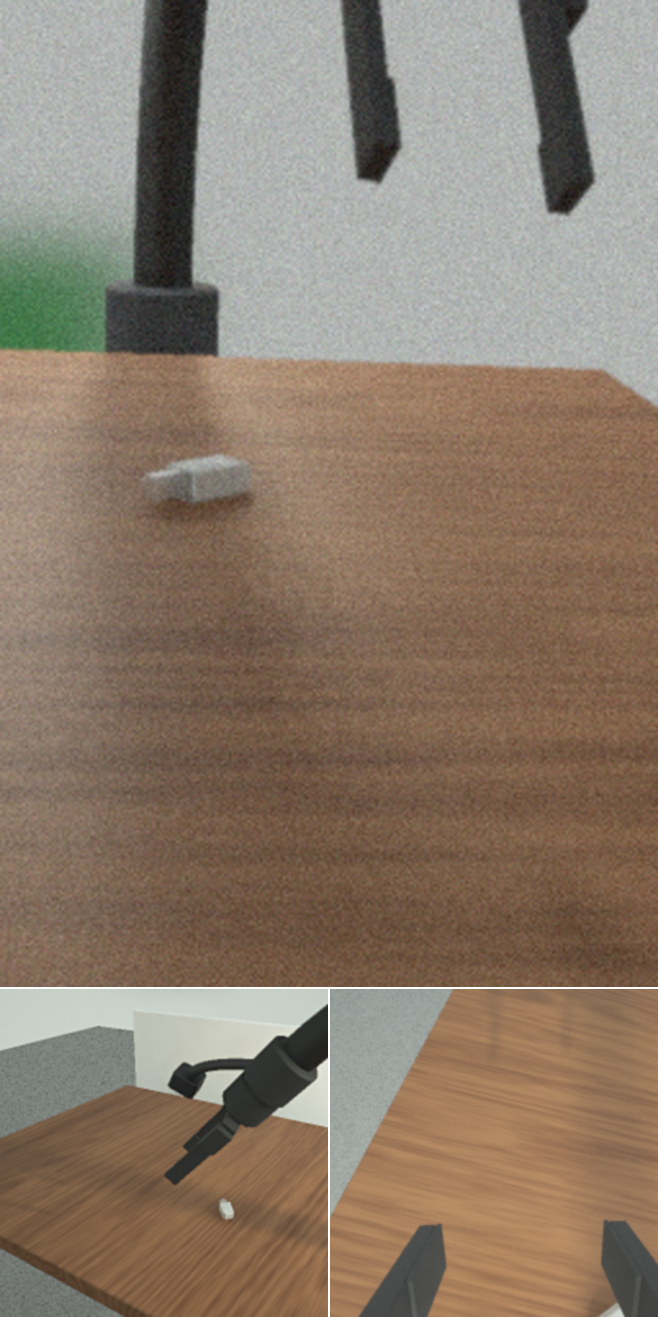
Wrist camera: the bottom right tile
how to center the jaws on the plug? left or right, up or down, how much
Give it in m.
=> right by 0.071 meters and down by 0.113 meters
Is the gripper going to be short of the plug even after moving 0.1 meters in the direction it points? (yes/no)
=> no
